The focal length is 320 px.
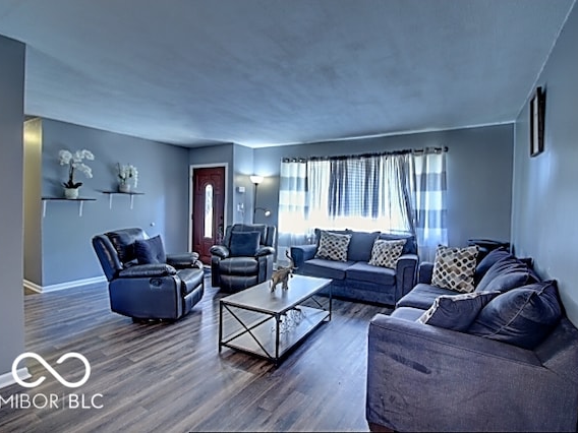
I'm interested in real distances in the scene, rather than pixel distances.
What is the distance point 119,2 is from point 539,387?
2.90 meters

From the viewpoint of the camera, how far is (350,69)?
2.67 m

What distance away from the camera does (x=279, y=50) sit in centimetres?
236

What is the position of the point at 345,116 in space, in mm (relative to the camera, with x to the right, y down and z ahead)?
(718, -1267, 4082)

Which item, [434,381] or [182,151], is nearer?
[434,381]

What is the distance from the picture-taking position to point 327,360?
2755 millimetres

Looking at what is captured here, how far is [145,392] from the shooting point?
89.2 inches

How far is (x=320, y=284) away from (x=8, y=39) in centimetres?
330

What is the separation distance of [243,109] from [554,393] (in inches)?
143

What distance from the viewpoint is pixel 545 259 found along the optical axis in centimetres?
220

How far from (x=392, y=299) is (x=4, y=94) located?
426 cm

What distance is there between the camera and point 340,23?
78.6 inches

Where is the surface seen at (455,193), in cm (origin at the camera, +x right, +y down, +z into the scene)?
(243, -33, 468)

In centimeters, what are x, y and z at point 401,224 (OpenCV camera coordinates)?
(176, 12, 501)

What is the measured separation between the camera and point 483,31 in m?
2.03

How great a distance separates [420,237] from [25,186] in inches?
230

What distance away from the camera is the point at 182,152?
6653 millimetres

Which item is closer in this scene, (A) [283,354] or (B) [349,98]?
(A) [283,354]

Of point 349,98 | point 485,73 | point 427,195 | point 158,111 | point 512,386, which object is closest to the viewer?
point 512,386

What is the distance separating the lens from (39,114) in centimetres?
439

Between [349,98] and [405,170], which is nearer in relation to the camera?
[349,98]

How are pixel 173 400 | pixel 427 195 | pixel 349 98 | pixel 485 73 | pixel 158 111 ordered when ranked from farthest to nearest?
pixel 427 195, pixel 158 111, pixel 349 98, pixel 485 73, pixel 173 400

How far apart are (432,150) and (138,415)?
4.64 metres
